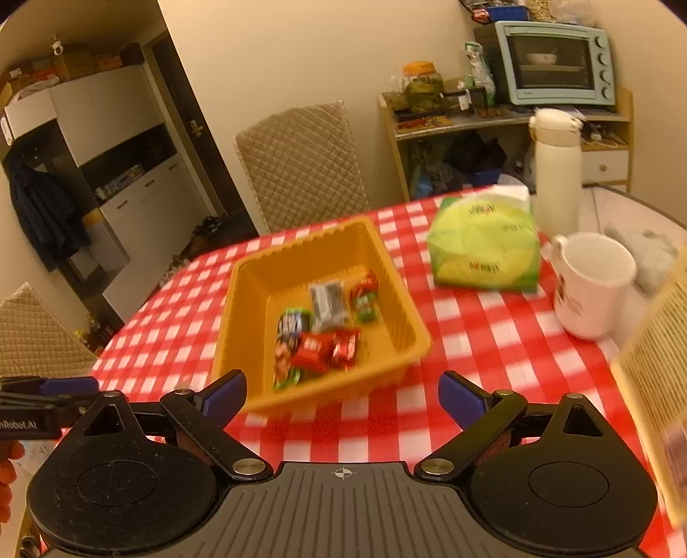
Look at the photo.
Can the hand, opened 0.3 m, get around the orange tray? Yep
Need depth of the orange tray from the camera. It's about 0.48 m away.
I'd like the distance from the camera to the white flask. 0.29 m or so.
